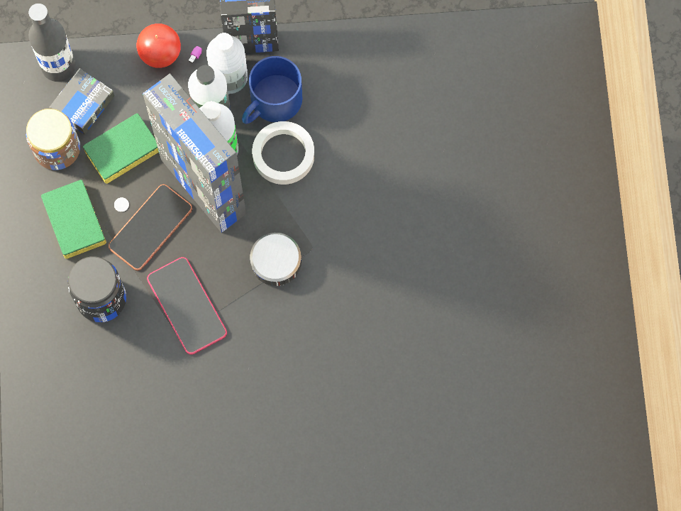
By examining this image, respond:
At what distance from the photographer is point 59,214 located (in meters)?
3.21

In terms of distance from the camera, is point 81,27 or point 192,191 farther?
point 81,27

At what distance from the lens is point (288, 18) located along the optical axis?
418.3 centimetres

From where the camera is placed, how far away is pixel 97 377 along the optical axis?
316.5cm

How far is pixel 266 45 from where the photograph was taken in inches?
129.73

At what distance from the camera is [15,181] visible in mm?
3260

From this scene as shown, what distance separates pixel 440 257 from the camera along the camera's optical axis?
3.22 metres

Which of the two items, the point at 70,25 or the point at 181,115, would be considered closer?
the point at 181,115

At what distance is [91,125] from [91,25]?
943 mm

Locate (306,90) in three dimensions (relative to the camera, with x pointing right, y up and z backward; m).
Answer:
(-0.058, 0.284, -3.305)

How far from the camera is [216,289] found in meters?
3.21

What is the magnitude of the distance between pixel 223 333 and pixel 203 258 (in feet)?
0.45

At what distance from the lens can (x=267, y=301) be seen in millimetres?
3201

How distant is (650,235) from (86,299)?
35.45 inches

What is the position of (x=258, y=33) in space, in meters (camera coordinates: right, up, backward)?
(-0.139, 0.375, -3.245)

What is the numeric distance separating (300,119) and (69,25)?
1.06 metres
